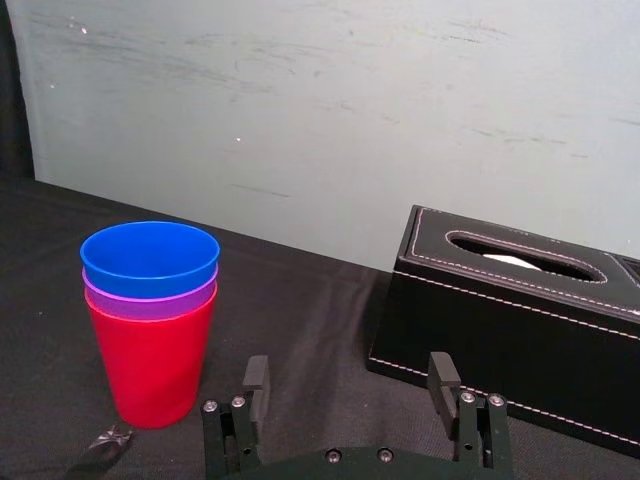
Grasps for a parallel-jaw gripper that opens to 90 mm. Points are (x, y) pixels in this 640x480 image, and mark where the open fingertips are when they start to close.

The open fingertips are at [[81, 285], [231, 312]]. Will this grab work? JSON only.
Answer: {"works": true}

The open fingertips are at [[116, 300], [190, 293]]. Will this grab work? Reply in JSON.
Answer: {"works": false, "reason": "too_narrow"}

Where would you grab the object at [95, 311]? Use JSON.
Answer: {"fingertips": [[60, 302], [236, 292]]}

